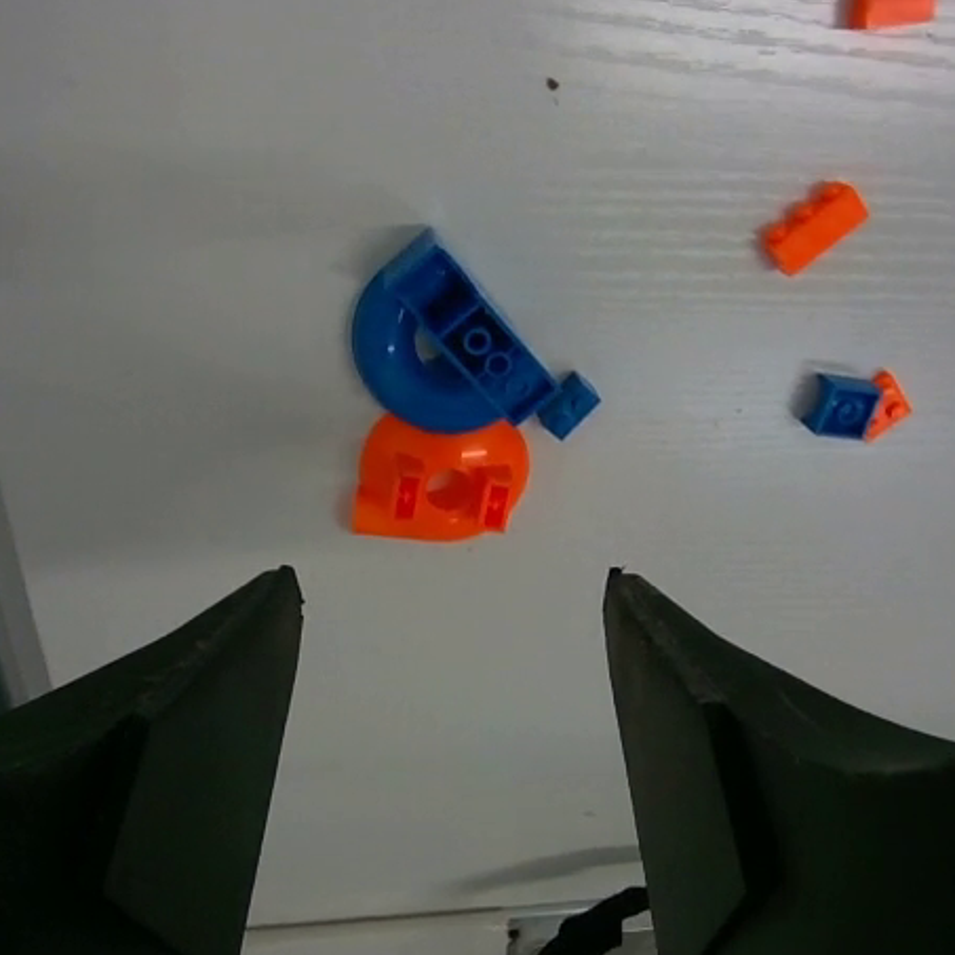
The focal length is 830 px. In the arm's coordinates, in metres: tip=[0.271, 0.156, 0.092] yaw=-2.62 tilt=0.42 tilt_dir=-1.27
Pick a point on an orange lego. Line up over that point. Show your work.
Orange lego: pixel (823, 220)
Spot straight below the gripper: (431, 436)
Offset right in the picture ≈ 0.100 m
Offset up in the picture ≈ 0.050 m
Picture right, in the arm's axes = (cos(yaw), sin(yaw)) = (cos(-2.62), sin(-2.62)) = (-0.867, -0.498)
Picture up, in the arm's axes = (-sin(yaw), cos(yaw)) = (0.498, -0.867)
Move = offset right · picture right + offset up · picture up = 0.100 · (-0.867, -0.498) + 0.050 · (0.498, -0.867) = (-0.062, -0.093) m
New position = tip + move = (0.271, 0.156) + (-0.062, -0.093) = (0.209, 0.063) m
Length of the move = √((-0.062)² + (-0.093)²) = 0.112 m
Lined up to begin with (within 0.02 m)? 0.112 ≥ 0.02, so no
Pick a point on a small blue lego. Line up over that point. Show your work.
Small blue lego: pixel (842, 412)
Spot straight below the gripper: (431, 436)
Offset right in the picture ≈ 0.116 m
Offset up in the picture ≈ -0.002 m
Picture right, in the arm's axes = (cos(yaw), sin(yaw)) = (cos(-2.62), sin(-2.62)) = (-0.867, -0.498)
Picture up, in the arm's axes = (-sin(yaw), cos(yaw)) = (0.498, -0.867)
Move = offset right · picture right + offset up · picture up = 0.116 · (-0.867, -0.498) + (-0.002) · (0.498, -0.867) = (-0.102, -0.056) m
New position = tip + move = (0.271, 0.156) + (-0.102, -0.056) = (0.169, 0.100) m
Length of the move = √((-0.102)² + (-0.056)²) = 0.116 m
Lined up to begin with (within 0.02 m)? 0.116 ≥ 0.02, so no
